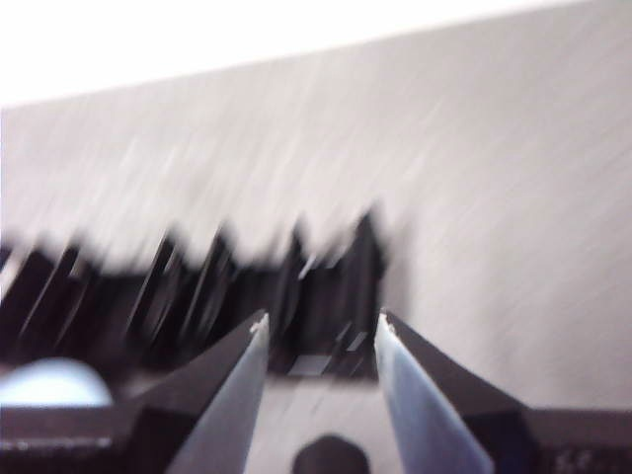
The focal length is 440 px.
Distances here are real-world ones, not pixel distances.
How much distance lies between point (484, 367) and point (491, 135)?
0.841 ft

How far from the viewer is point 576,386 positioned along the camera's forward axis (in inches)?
12.43

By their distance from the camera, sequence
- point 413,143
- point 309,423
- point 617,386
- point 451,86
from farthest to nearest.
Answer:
point 451,86, point 413,143, point 309,423, point 617,386

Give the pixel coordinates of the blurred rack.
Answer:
(198,297)

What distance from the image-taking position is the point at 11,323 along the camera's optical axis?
1.280 feet

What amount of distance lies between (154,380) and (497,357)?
0.301m

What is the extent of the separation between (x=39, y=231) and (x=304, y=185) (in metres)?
0.372

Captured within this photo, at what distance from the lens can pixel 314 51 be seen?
0.673m

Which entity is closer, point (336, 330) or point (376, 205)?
point (336, 330)

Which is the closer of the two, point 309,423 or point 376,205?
point 309,423

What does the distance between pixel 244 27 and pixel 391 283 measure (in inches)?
19.69

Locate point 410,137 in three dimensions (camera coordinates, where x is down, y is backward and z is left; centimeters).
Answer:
(-11.3, -51.4, -10.0)

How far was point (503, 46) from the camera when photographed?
0.561 meters

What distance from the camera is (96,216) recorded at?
0.586 metres

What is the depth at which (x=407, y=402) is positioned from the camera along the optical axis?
10.2cm

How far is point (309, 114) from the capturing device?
591 mm

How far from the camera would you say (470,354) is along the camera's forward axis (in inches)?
13.78

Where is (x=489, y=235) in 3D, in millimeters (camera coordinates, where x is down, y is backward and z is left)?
(0, -408, -151)
